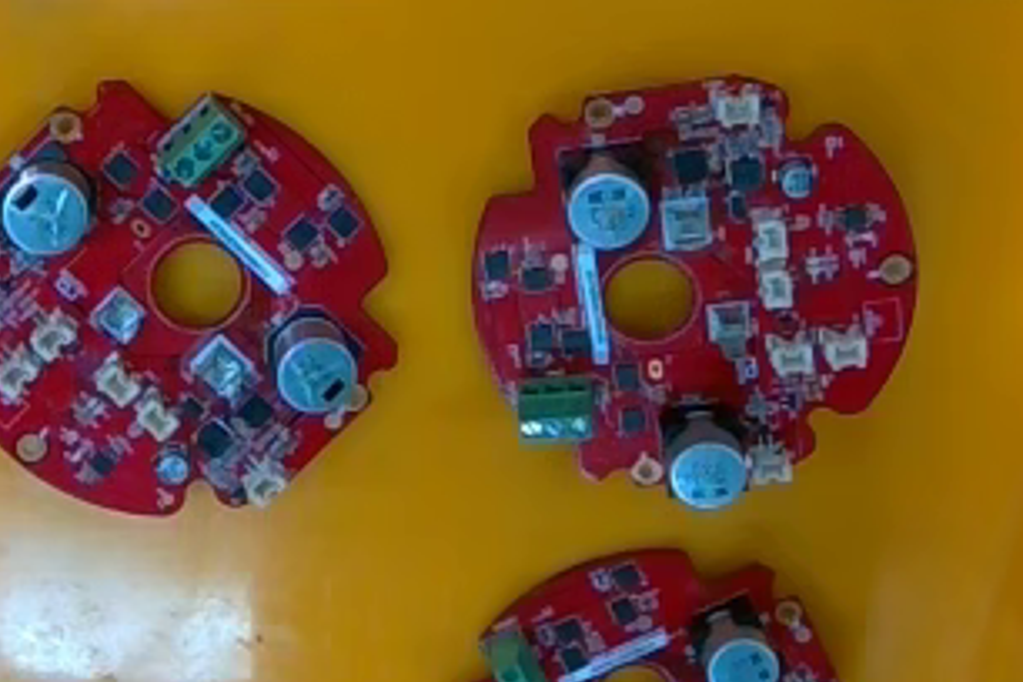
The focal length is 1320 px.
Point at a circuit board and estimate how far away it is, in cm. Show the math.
Pixel: (65, 342)
Endpoints: (13, 153), (315, 456)
Apparent size = sqrt((315 - 13)**2 + (456 - 153)**2) = 428 px
Actual size ~ 9.1 cm
Distance from the camera = focal length * actual size / apparent size = 1320 * 9.1 / 428 = 28.1 cm
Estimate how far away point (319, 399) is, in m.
0.27
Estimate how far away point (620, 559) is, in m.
0.31
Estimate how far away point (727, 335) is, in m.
0.27
